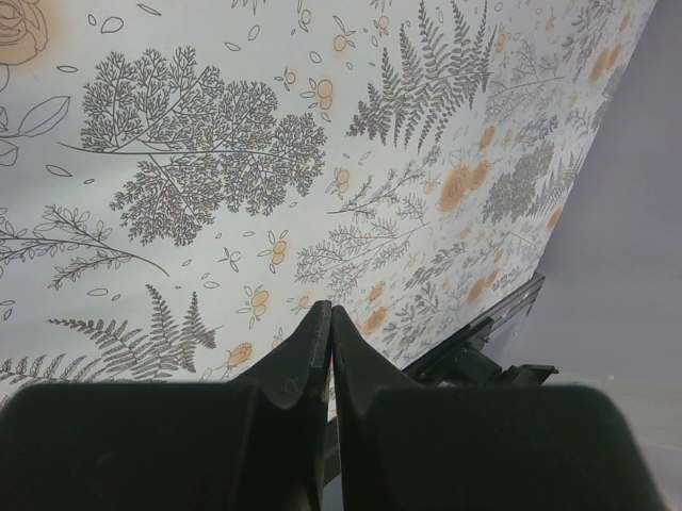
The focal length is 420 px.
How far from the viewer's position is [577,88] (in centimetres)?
47.2

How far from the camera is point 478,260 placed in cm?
51.2

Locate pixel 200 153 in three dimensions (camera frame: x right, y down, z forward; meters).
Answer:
(-0.061, -0.049, 0.194)

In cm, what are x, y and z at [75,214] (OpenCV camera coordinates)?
(-10.5, -1.8, 16.8)

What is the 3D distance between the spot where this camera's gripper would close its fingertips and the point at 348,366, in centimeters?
6.4

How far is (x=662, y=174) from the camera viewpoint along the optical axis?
0.59 m

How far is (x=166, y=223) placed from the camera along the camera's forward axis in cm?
19.9

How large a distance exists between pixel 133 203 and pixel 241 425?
17.6cm

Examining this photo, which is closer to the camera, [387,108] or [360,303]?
[387,108]

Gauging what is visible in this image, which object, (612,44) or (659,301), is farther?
(659,301)

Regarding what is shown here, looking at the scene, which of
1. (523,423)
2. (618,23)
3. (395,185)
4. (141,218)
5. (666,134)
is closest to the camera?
(523,423)

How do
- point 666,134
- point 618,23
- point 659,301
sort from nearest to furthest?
point 618,23 < point 666,134 < point 659,301

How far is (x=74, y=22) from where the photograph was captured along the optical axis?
140mm

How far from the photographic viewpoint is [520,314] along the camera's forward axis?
2.596ft

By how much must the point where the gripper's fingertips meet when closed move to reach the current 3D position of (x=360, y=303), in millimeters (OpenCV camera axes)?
(26, 21, 213)

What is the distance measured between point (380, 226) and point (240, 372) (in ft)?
0.49

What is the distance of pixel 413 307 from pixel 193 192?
29.8 cm

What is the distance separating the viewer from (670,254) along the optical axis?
0.62 m

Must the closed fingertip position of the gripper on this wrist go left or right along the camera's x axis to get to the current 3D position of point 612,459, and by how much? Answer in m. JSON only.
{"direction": "right", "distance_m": 0.021}

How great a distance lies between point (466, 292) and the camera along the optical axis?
53.3cm

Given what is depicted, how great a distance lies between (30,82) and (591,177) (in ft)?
2.40

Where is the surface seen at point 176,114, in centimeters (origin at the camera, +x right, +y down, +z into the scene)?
(-6.7, -6.2, 17.8)

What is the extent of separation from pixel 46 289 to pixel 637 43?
0.73m

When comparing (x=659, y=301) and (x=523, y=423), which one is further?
(x=659, y=301)

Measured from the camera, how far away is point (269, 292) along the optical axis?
27.2cm

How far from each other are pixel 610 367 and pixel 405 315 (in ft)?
1.78

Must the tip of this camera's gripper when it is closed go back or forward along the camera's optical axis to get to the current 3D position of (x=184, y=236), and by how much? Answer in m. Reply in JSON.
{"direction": "forward", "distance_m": 0.060}
